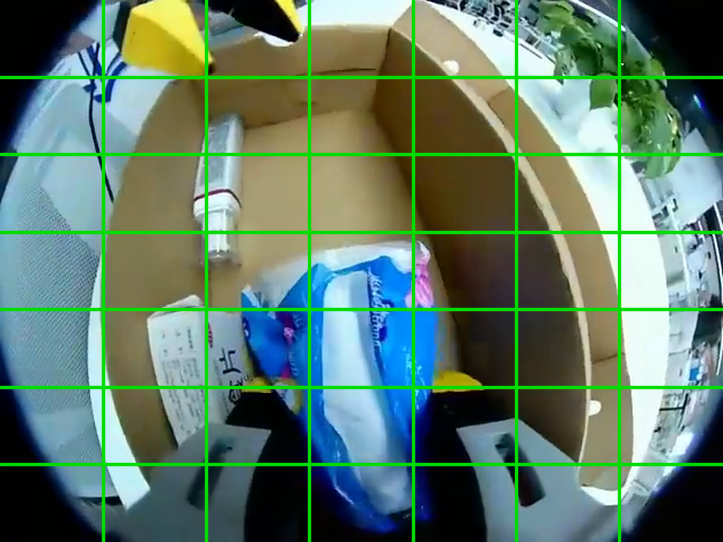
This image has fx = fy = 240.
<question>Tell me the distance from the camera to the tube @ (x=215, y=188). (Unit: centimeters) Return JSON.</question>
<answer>{"answer_cm": 11.7}</answer>
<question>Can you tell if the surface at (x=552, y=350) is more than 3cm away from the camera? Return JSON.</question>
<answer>{"answer": true}</answer>
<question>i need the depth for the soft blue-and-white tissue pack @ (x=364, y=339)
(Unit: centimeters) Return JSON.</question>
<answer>{"answer_cm": 7.5}</answer>
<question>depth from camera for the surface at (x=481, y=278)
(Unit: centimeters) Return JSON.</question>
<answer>{"answer_cm": 10.6}</answer>
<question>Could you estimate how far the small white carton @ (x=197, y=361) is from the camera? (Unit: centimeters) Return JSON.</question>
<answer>{"answer_cm": 6.2}</answer>
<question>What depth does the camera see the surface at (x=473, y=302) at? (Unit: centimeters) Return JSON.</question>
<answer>{"answer_cm": 11.6}</answer>
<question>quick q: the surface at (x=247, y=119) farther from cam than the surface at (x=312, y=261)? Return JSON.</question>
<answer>{"answer": true}</answer>
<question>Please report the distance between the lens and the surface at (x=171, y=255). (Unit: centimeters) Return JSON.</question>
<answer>{"answer_cm": 9.1}</answer>
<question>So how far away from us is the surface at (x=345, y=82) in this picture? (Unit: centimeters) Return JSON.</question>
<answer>{"answer_cm": 14.8}</answer>
